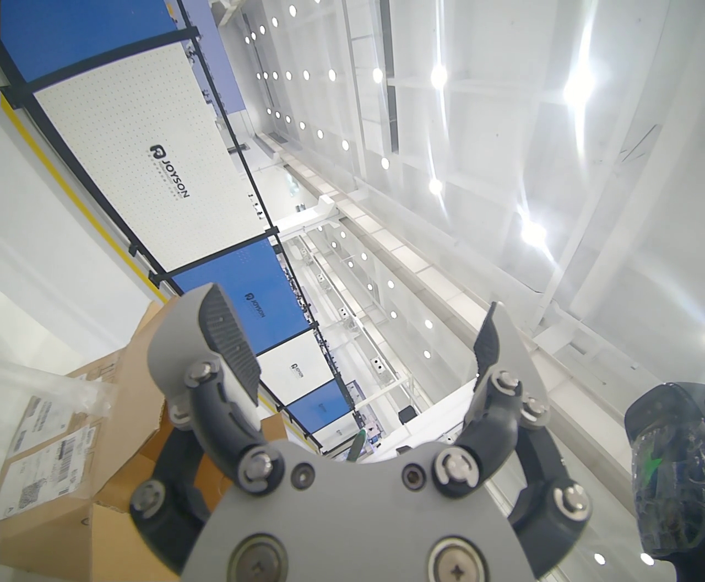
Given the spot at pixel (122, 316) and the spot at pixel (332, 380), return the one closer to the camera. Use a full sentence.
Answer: Between the spot at pixel (122, 316) and the spot at pixel (332, 380), the one that comes first in depth is the spot at pixel (122, 316).
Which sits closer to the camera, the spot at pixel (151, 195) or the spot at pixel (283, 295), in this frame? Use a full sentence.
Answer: In the depth comparison of the spot at pixel (151, 195) and the spot at pixel (283, 295), the closer one is the spot at pixel (151, 195).
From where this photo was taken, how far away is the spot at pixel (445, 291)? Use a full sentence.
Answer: From where the picture was taken, the spot at pixel (445, 291) is about 29.1 ft away.
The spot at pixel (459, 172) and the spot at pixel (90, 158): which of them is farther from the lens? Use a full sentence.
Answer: Comparing how far the spot at pixel (459, 172) and the spot at pixel (90, 158) are from the camera, the farther is the spot at pixel (459, 172).
